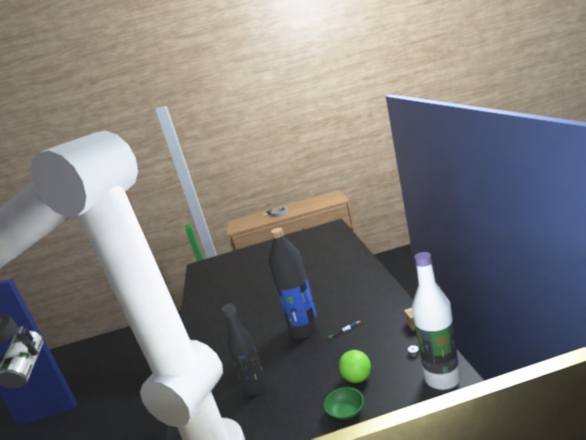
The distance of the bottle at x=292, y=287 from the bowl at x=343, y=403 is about 0.33 meters.
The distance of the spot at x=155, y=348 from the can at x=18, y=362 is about 0.46 meters.
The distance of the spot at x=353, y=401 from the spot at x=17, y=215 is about 0.75 meters.
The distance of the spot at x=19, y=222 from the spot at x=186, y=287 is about 1.01 meters.
